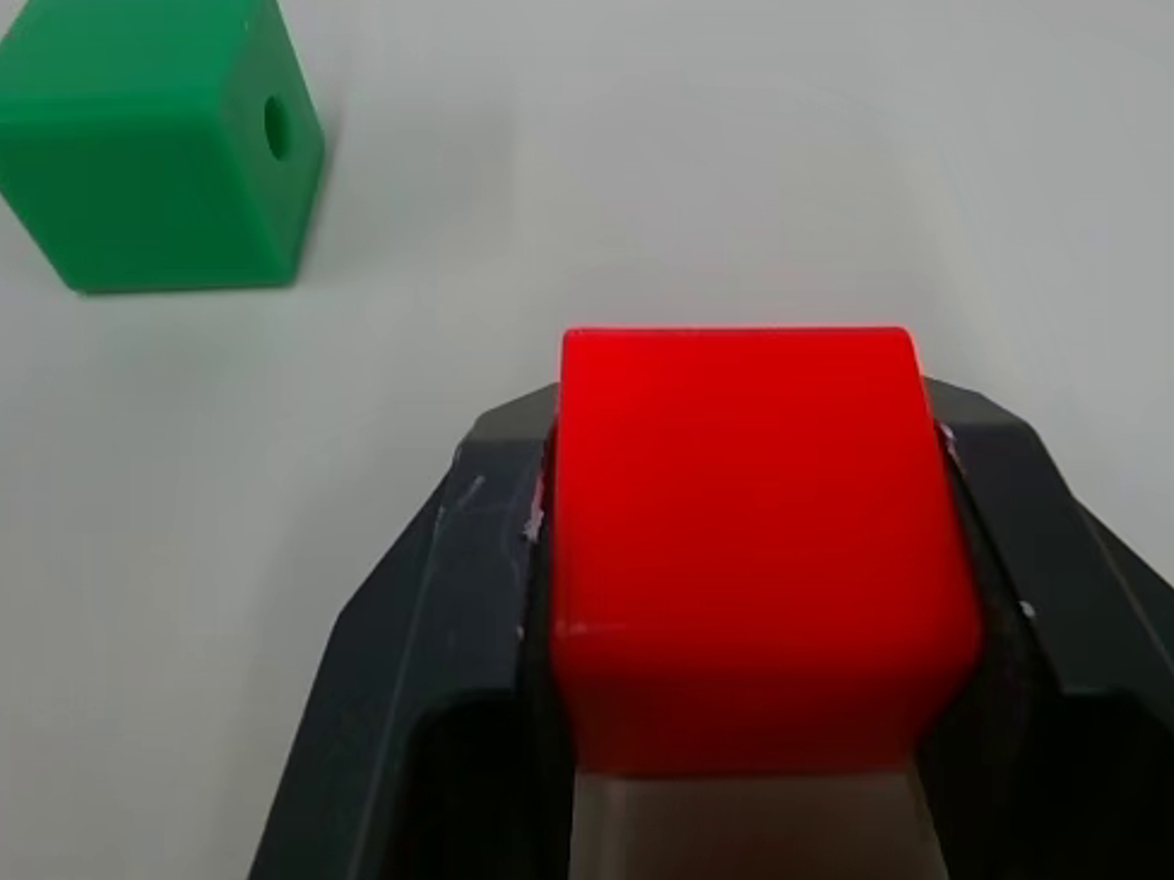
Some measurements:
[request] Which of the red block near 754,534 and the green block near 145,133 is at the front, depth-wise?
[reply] red block
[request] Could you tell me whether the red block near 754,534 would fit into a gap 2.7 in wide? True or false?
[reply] True.
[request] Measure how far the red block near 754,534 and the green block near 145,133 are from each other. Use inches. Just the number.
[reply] 3.3
